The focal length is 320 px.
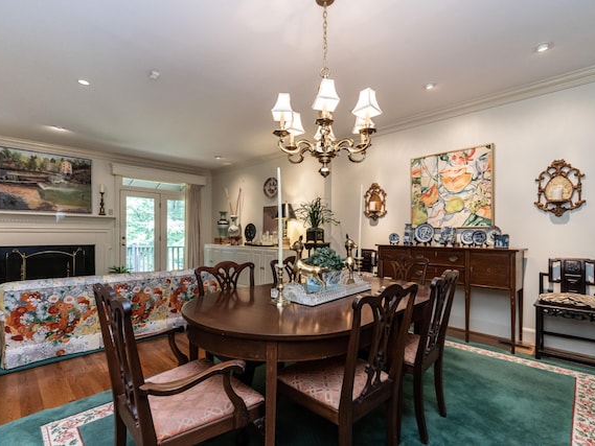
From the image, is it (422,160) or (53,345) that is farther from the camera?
(422,160)

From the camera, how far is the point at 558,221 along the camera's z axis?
3115 millimetres

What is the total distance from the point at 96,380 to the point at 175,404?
1.61 m

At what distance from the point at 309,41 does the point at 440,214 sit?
2.50m

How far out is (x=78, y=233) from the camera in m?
5.50

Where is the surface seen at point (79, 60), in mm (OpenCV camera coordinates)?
(-1842, -1379, 2626)

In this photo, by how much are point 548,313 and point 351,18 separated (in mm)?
3004

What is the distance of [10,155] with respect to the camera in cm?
488

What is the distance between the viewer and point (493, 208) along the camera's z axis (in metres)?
3.46

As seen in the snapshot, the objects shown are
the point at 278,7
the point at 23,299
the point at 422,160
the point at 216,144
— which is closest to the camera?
the point at 278,7

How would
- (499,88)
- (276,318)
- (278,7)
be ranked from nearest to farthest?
(276,318) < (278,7) < (499,88)

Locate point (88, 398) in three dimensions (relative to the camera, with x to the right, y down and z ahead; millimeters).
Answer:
(-1460, 1224, 2166)

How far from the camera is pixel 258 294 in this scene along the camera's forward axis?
2215mm

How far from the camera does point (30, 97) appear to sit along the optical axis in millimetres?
3369

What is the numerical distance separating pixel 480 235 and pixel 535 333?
104cm

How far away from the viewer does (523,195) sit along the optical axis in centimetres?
330

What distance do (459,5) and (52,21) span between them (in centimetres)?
270

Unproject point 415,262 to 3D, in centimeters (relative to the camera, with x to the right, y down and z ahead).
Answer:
(107, 36, 294)

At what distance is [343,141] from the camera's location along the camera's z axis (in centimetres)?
235

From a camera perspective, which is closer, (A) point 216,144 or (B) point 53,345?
(B) point 53,345

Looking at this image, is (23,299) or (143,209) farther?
(143,209)

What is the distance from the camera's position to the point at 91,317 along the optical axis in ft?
9.68

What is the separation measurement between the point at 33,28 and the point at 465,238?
14.0ft
